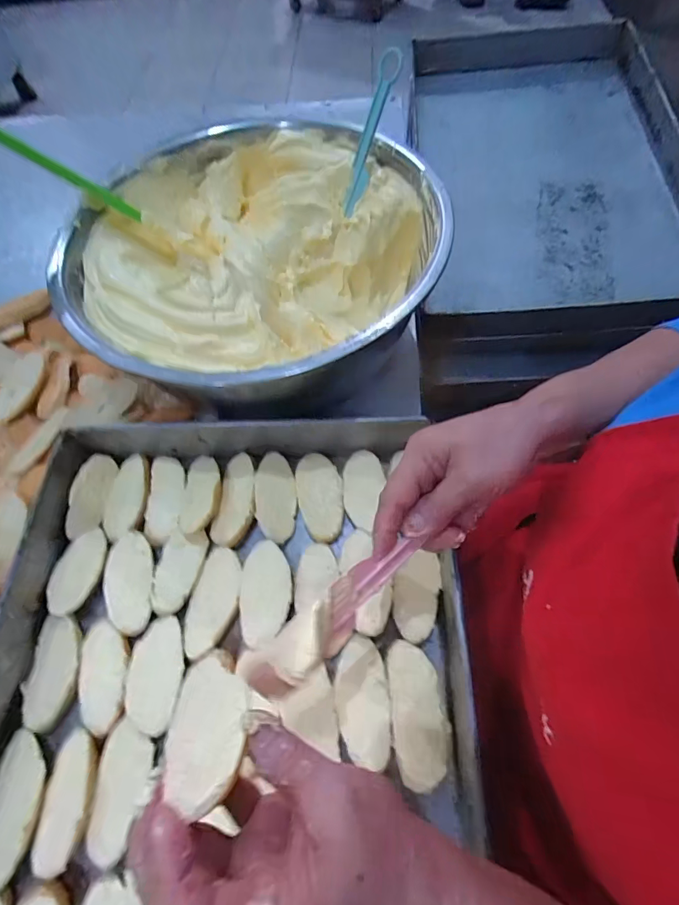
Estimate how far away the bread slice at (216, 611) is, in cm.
37.6
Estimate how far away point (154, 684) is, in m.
0.342
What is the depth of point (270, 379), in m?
0.402
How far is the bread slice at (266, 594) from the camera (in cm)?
37.5
